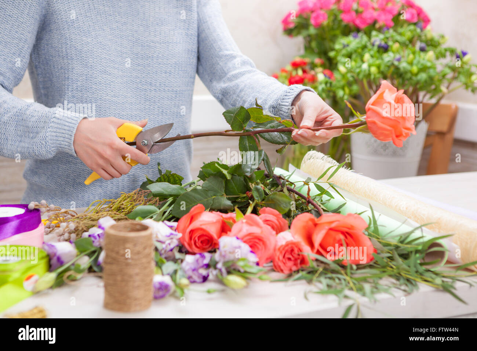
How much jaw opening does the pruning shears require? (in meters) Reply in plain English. 0.065 metres wide.
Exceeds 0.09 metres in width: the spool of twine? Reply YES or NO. NO
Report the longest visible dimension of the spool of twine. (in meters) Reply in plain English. Around 0.120 metres long.
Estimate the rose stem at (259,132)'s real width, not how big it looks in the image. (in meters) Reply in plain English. Close to 0.007 metres.
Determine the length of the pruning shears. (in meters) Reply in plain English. Somewhere around 0.199 metres.
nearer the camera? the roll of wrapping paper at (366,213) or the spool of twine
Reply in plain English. Should be the spool of twine.
